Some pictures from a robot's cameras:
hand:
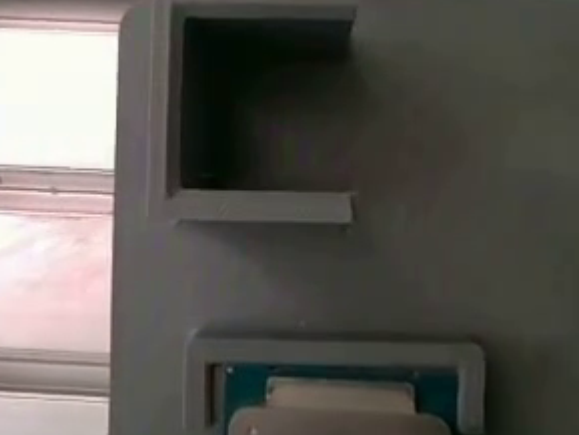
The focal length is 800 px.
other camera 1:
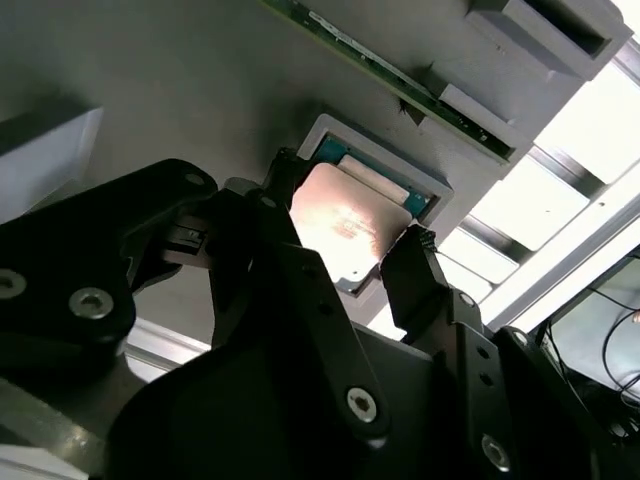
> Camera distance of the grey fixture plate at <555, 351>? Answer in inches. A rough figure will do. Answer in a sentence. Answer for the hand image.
The grey fixture plate at <555, 351> appears at a camera distance of 7 inches.
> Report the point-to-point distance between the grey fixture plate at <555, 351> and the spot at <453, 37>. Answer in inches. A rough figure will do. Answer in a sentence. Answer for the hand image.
A straight line from the grey fixture plate at <555, 351> to the spot at <453, 37> would be 3 inches long.
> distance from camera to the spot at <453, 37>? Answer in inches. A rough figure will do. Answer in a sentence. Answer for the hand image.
The estimated depth of the spot at <453, 37> from the camera is 7 inches.
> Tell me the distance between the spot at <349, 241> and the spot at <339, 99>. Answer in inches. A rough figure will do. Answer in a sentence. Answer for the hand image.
A straight line from the spot at <349, 241> to the spot at <339, 99> would be 1 inch long.
